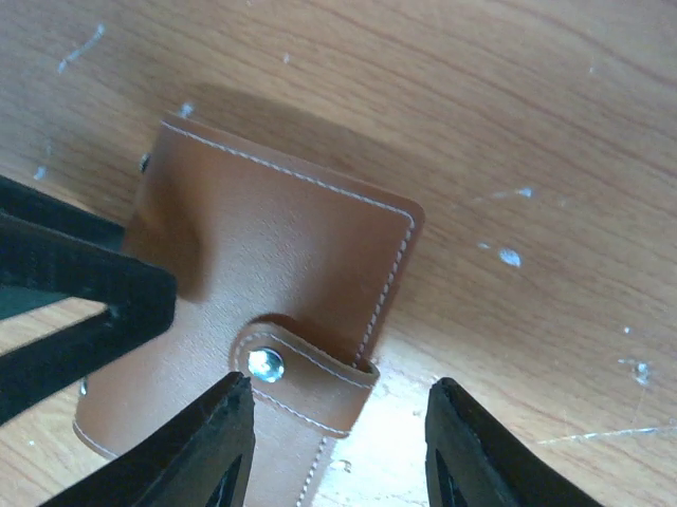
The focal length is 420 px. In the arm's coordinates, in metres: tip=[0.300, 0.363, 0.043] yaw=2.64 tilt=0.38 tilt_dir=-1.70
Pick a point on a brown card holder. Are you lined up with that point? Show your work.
Brown card holder: pixel (286, 250)
Spot straight below the gripper: (351, 370)
Error right in the image ≈ -0.017 m
Error up in the image ≈ 0.031 m
Image right, in the arm's axes = (cos(yaw), sin(yaw)) = (cos(2.64), sin(2.64)) = (-0.877, 0.481)
Image up, in the arm's axes = (-sin(yaw), cos(yaw)) = (-0.481, -0.877)
Move = error right × image right + error up × image up = -0.017 × (-0.877, 0.481) + 0.031 × (-0.481, -0.877) = (0.000, -0.035) m
Goal = tip + move = (0.300, 0.363) + (0.000, -0.035) = (0.300, 0.328) m
Distance to move = √(0.000² + (-0.035)²) = 0.035 m
Lined up (within 0.02 m)? 0.035 ≥ 0.02, so no
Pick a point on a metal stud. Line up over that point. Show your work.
Metal stud: pixel (267, 364)
Spot straight below the gripper: (351, 370)
Error right in the image ≈ -0.022 m
Error up in the image ≈ 0.002 m
Image right, in the arm's axes = (cos(yaw), sin(yaw)) = (cos(2.64), sin(2.64)) = (-0.877, 0.481)
Image up, in the arm's axes = (-sin(yaw), cos(yaw)) = (-0.481, -0.877)
Move = error right × image right + error up × image up = -0.022 × (-0.877, 0.481) + 0.002 × (-0.481, -0.877) = (0.018, -0.012) m
Goal = tip + move = (0.300, 0.363) + (0.018, -0.012) = (0.318, 0.351) m
Distance to move = √(0.018² + (-0.012)²) = 0.022 m
Lined up before moving (within 0.02 m)? 0.022 ≥ 0.02, so no
